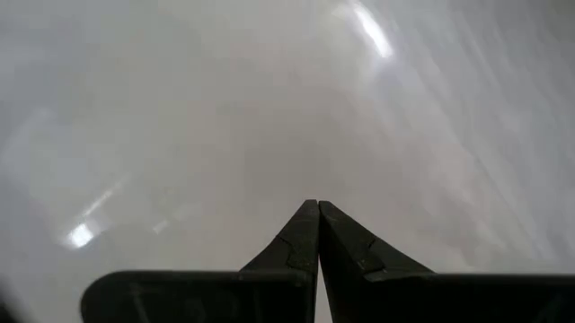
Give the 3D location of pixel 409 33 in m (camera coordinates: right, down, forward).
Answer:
(0.062, -0.067, 0.151)

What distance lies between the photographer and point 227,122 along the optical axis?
6.68 inches

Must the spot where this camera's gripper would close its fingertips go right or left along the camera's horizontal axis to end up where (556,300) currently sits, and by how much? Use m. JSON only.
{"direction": "right", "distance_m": 0.022}

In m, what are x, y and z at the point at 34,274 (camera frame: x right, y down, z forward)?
(-0.181, 0.079, 0.204)

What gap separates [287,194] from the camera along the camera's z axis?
0.17 m

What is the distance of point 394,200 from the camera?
167mm

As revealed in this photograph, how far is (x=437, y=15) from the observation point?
0.15 metres

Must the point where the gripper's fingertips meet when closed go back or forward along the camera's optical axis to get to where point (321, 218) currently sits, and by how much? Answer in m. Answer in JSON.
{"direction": "back", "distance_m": 0.022}

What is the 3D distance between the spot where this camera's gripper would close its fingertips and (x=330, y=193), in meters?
0.06

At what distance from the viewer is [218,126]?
0.17 metres

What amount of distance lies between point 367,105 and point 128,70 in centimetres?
14.1

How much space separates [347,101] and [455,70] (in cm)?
5.8

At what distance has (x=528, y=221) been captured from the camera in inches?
6.34

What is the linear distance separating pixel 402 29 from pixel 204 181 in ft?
0.46

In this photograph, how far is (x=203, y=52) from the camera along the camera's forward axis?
16.4 centimetres

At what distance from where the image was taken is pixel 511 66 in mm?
150

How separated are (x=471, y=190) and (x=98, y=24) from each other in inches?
9.23

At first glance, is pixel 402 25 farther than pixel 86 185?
No

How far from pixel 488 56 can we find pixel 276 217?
145mm

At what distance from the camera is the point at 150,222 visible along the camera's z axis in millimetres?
187

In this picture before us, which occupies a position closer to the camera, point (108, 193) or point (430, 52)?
point (430, 52)

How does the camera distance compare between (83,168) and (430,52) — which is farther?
(83,168)

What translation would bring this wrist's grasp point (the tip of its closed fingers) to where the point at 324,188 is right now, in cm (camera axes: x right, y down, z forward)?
(0.9, -0.3, 6.1)

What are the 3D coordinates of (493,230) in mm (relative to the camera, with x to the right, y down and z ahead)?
(116, 38, 165)

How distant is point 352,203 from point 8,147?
22.3 cm
